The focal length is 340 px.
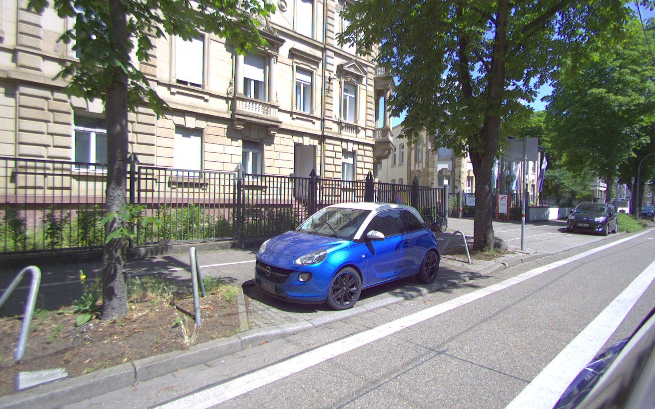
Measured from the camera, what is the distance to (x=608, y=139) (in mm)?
20718

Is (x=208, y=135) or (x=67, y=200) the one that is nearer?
(x=67, y=200)

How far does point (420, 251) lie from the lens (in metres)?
6.06

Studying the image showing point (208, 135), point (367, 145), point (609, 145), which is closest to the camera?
point (208, 135)

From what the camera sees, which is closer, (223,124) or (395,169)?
(223,124)

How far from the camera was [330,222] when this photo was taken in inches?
222

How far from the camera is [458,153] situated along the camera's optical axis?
32.2 feet

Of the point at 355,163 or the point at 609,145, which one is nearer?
the point at 355,163

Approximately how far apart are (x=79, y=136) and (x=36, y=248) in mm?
6818

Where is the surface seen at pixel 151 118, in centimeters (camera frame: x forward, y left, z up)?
(1282, 648, 299)

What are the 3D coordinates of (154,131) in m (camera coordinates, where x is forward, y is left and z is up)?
(12.88, 6.43, 2.55)

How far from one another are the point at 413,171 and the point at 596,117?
14.8 m

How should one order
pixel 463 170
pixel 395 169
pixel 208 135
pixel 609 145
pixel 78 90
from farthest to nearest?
pixel 395 169, pixel 463 170, pixel 609 145, pixel 208 135, pixel 78 90

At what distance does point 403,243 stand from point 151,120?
11.2 meters

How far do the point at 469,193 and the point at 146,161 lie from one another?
26947 mm

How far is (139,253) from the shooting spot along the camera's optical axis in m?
7.39

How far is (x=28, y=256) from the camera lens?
6.16 metres

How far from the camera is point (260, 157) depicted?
16439 millimetres

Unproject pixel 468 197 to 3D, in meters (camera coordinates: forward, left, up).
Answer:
(25.15, -10.79, 0.20)

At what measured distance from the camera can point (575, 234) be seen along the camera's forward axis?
16483mm

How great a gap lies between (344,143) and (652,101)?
57.4 ft

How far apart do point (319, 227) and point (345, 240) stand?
2.96ft

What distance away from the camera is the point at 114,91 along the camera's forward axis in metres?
3.60
